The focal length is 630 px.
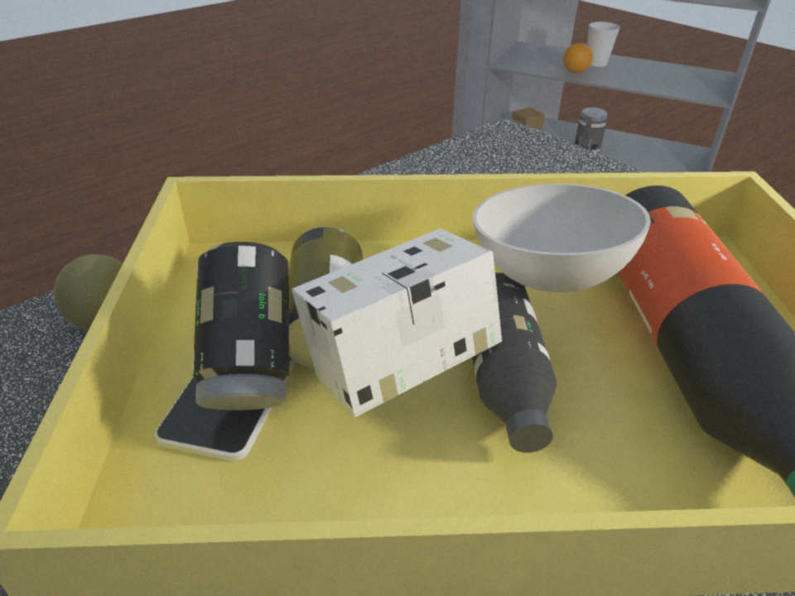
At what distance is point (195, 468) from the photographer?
0.444 metres

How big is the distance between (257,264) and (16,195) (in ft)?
8.282

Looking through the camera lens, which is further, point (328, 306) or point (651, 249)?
point (651, 249)

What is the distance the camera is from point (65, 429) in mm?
392

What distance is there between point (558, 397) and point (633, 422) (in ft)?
0.189

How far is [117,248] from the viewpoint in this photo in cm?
222.1

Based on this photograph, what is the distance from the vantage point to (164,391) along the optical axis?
502mm

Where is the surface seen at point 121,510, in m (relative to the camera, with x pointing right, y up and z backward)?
(-0.182, -0.140, -0.417)

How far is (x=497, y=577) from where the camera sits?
357mm

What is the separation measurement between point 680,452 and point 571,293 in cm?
19.2

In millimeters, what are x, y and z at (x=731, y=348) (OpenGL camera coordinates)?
(227, -35, -431)

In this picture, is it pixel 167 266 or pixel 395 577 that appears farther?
pixel 167 266

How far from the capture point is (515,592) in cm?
36.8

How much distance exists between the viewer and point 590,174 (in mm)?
648

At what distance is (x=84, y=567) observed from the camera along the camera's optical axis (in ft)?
1.089

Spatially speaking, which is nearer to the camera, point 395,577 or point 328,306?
point 395,577

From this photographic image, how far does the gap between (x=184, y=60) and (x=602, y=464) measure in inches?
156.82
